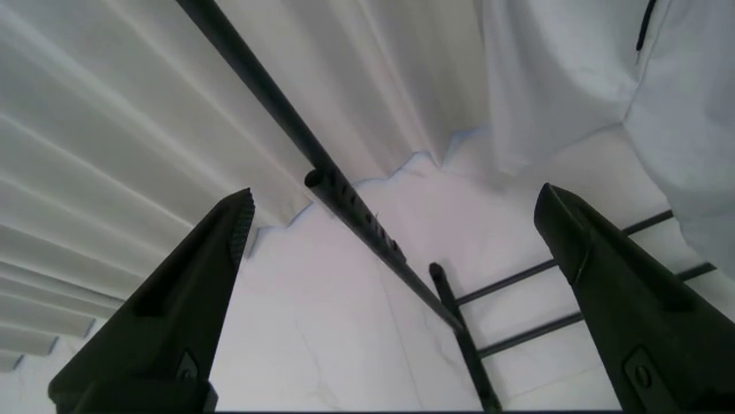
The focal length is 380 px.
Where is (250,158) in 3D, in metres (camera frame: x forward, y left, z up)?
(1.178, 0.367, 0.159)

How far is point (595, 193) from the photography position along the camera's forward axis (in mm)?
1034

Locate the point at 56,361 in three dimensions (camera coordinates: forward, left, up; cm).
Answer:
(155.8, 131.9, -65.3)

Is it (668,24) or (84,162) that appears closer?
(668,24)

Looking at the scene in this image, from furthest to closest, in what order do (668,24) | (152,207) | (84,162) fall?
(152,207) > (84,162) > (668,24)

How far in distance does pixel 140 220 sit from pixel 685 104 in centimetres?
136.9

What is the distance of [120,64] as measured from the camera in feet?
2.830

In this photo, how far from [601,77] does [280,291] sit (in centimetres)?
114.5

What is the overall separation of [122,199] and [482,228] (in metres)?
1.108

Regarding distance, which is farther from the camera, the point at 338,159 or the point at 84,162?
the point at 338,159

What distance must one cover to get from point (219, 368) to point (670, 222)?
4.538 feet

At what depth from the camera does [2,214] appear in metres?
1.019

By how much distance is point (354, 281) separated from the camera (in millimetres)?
1221

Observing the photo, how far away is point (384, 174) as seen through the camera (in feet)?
4.434

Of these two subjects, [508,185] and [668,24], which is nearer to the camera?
[668,24]

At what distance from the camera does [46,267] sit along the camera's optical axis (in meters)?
1.213

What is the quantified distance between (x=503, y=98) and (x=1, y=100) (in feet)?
3.457

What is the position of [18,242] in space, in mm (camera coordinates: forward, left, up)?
(1115, 1060, -103)

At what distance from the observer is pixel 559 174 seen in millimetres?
1111

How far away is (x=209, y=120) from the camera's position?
1.043 meters

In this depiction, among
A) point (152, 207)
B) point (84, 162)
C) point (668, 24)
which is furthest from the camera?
point (152, 207)

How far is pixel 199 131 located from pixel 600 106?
97.7 cm

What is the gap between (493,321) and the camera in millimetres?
983
